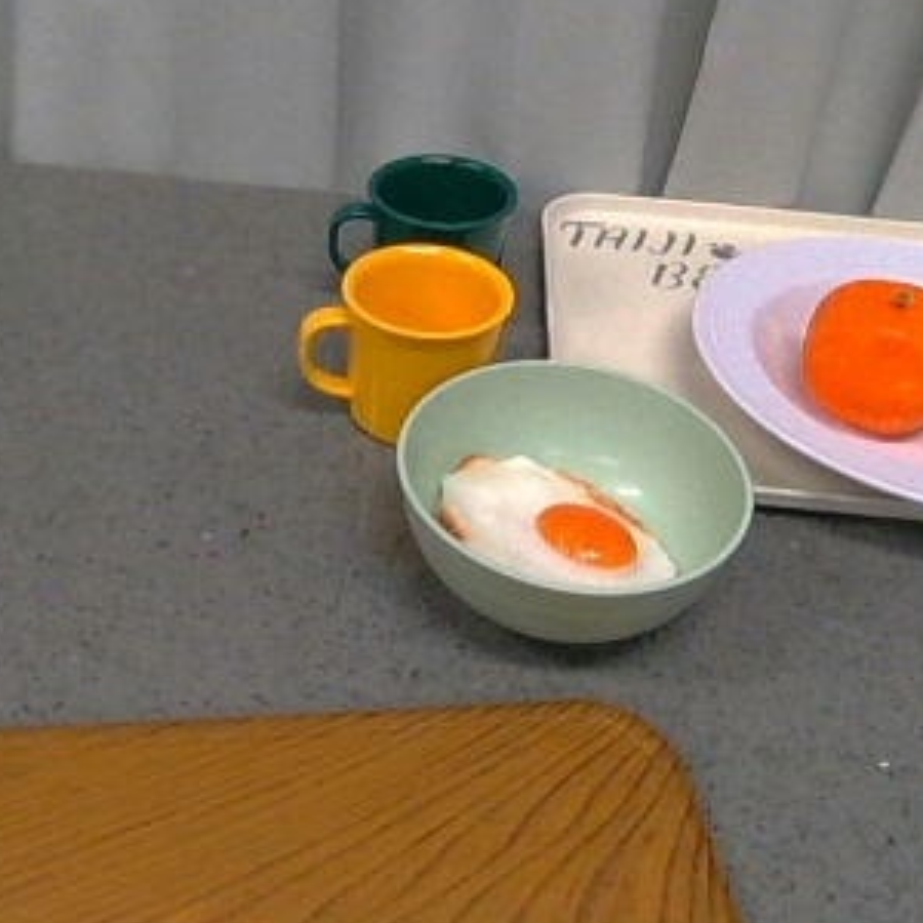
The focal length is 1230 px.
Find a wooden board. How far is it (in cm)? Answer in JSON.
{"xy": [456, 884], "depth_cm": 36.8}
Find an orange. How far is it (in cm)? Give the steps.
Location: (887, 349)
Edge pixels: (889, 281), (889, 435)
Apparent size = 435 − 281 = 154 px
Real size ≈ 7.2 cm
Distance = focal length × real size ÷ apparent size = 1230 × 7.2 ÷ 154 = 57.5 cm
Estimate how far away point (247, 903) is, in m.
0.360
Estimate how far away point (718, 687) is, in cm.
45.3
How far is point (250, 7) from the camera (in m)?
0.712
